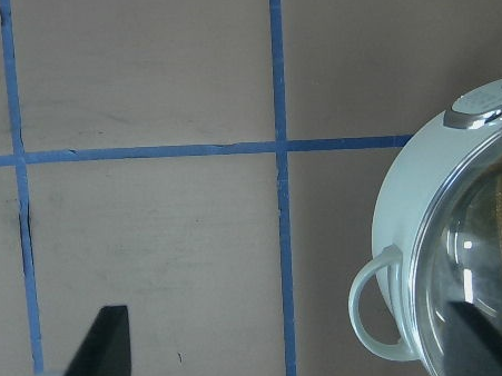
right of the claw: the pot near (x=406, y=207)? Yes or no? Yes
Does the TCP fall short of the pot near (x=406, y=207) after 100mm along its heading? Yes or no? Yes
